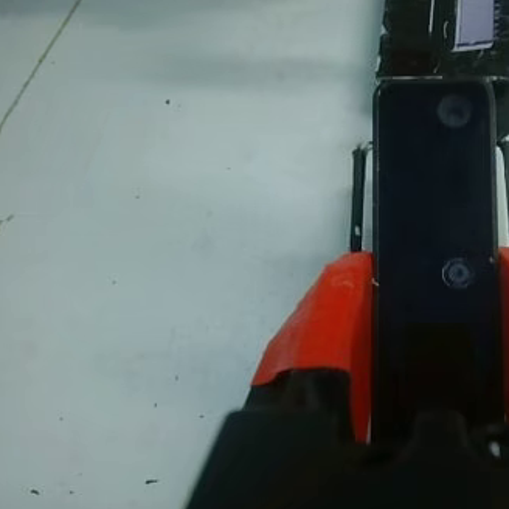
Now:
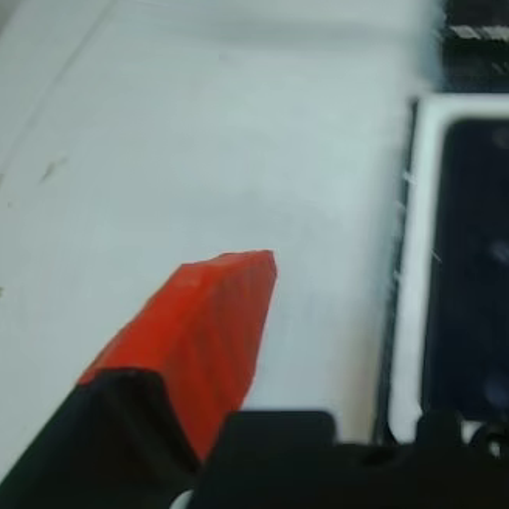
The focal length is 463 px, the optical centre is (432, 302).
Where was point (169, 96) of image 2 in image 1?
[113, 144]
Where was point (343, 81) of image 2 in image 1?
[288, 122]
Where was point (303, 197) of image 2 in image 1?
[253, 245]
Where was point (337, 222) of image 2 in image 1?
[288, 269]
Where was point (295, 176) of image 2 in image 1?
[245, 223]
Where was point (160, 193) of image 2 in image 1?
[109, 246]
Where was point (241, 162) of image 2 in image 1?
[189, 210]
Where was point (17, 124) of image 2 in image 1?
out of view
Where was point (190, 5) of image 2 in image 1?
[129, 45]
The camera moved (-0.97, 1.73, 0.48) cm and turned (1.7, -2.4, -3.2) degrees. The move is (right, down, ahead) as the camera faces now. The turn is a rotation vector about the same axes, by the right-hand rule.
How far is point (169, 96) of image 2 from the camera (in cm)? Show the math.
In image 1: (113, 144)
Lens distortion: small
Without the rotation = (113, 144) rotated by (-1.7, 2.4, 3.2) degrees = (152, 147)
Disparity in y = 147 - 96 = 51 px
Pixels from centre = 147 - 302 = -155 px
Depth = (focal length × move down - pixels from centre × move ahead) / disparity = (463 × 1.73 - (-155) × 0.48) / 51 = (800.99 - (-74.4)) / 51 = 875.39 / 51 = 17.2 cm
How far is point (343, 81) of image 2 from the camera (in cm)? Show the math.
In image 1: (288, 122)
Lens distortion: small
Without the rotation = (288, 122) rotated by (-1.7, 2.4, 3.2) degrees = (320, 133)
Disparity in y = 133 - 81 = 52 px
Pixels from centre = 133 - 302 = -169 px
Depth = (focal length × move down - pixels from centre × move ahead) / disparity = (463 × 1.73 - (-169) × 0.48) / 52 = (800.99 - (-81.12)) / 52 = 882.11 / 52 = 17.0 cm
